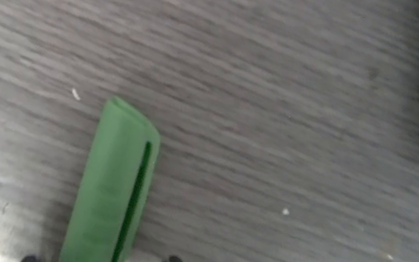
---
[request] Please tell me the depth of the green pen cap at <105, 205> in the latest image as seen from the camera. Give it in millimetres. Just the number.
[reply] 88
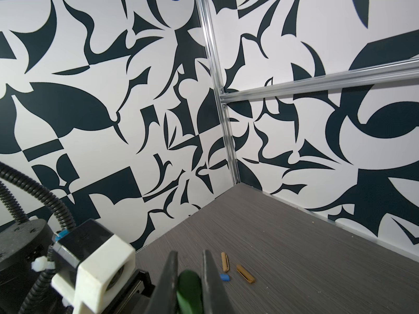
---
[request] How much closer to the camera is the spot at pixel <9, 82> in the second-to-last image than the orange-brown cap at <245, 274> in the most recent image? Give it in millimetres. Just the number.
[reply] 410
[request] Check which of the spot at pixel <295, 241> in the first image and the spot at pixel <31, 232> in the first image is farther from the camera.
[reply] spot at pixel <295, 241> in the first image
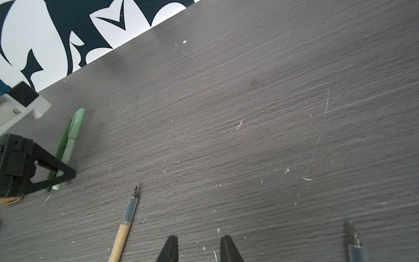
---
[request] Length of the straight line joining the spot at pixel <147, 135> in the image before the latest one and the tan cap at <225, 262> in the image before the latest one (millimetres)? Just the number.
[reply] 494
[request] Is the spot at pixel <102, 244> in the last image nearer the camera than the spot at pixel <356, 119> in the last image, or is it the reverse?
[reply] spot at pixel <356, 119> in the last image
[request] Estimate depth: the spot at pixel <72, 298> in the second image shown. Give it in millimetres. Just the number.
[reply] 108
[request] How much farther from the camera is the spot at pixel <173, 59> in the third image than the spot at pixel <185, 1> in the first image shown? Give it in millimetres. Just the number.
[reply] 252
